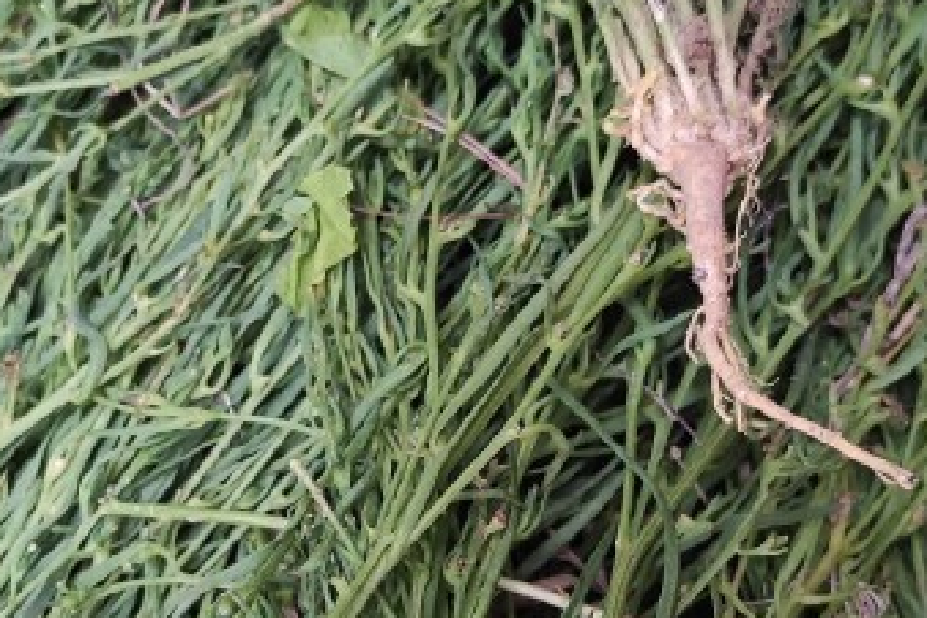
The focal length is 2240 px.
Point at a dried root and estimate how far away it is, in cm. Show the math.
Pixel: (695, 209)
Opposite edges: (657, 72), (887, 482)
Size in pixels = √((887 − 657)² + (482 − 72)²) = 470 px
Physical size ≈ 9.6 cm
Depth = focal length × physical size ÷ size in pixels = 2240 × 9.6 ÷ 470 = 45.8 cm
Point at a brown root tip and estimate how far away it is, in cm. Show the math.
Pixel: (780, 414)
Opposite edges: (693, 345), (914, 488)
Size in pixels = √((914 − 693)² + (488 − 345)²) = 263 px
Physical size ≈ 5.4 cm
Depth = focal length × physical size ÷ size in pixels = 2240 × 5.4 ÷ 263 = 46.0 cm
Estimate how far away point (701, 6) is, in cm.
47.2
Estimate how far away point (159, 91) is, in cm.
50.8
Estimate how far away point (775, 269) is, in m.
0.483
